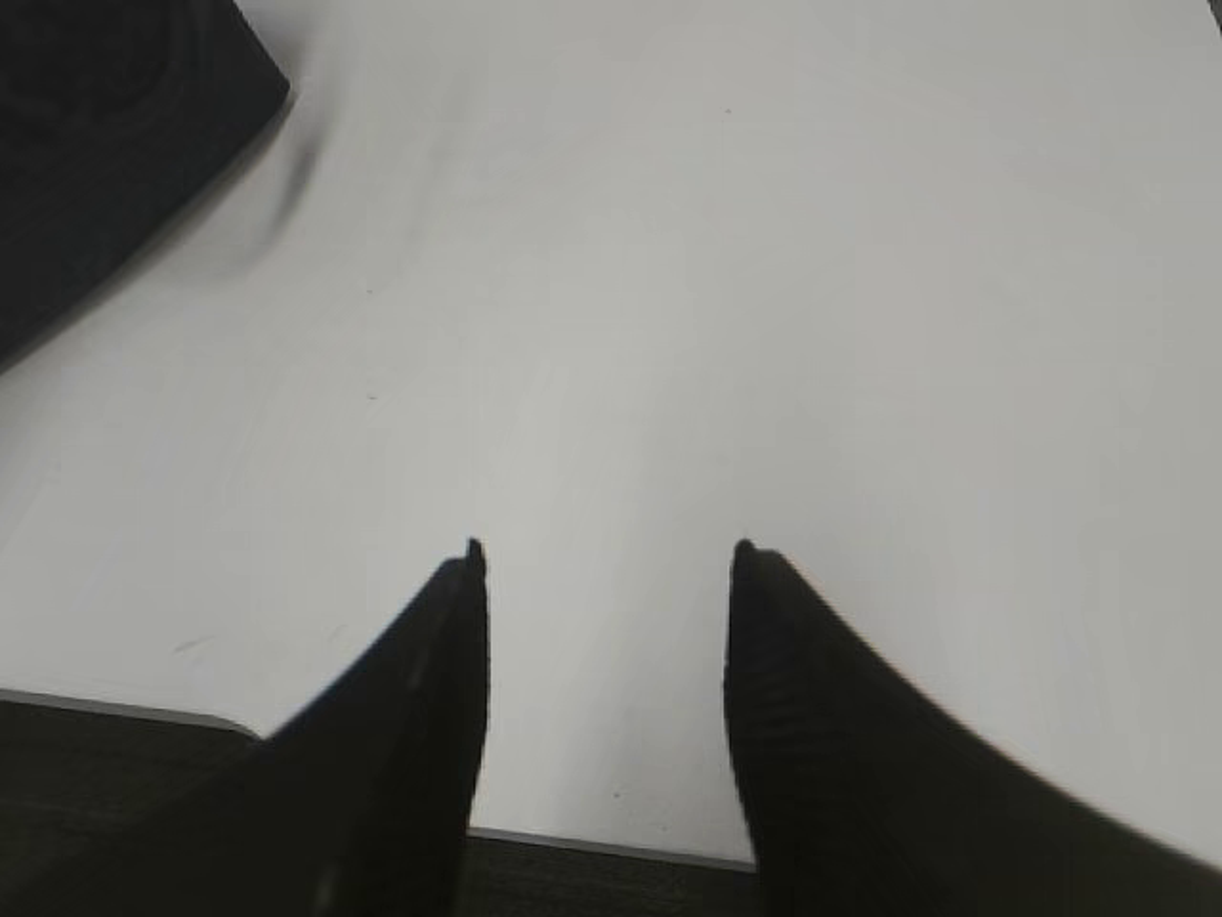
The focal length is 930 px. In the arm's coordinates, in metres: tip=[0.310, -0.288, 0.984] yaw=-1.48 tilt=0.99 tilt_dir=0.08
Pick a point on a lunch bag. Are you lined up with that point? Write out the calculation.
Lunch bag: pixel (113, 134)
Spot straight below the gripper: (591, 867)
Gap right in the picture ≈ -0.200 m
Gap up in the picture ≈ 0.276 m
Picture right, in the arm's axes = (cos(yaw), sin(yaw)) = (cos(-1.48), sin(-1.48)) = (0.091, -0.996)
Picture up, in the arm's axes = (-sin(yaw), cos(yaw)) = (0.996, 0.091)
Move = gap right × picture right + gap up × picture up = -0.200 × (0.091, -0.996) + 0.276 × (0.996, 0.091) = (0.257, 0.224) m
New position = tip + move = (0.310, -0.288) + (0.257, 0.224) = (0.567, -0.064) m
Length of the move = √(0.257² + 0.224²) = 0.341 m
Lined up (within 0.02 m)? 0.341 ≥ 0.02, so no
